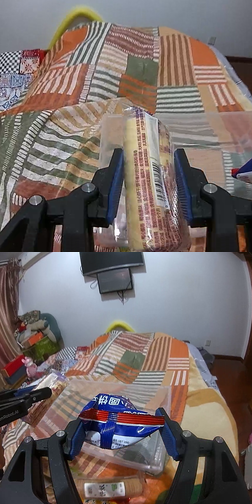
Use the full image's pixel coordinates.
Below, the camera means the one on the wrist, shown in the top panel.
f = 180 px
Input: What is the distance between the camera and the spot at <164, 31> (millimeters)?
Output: 679
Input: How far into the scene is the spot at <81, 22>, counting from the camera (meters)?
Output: 1.222
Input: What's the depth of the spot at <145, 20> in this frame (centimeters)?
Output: 132.1
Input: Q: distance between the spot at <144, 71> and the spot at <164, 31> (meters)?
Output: 0.292
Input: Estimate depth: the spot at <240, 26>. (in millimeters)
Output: 1431
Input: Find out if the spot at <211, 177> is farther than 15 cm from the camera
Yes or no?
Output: Yes
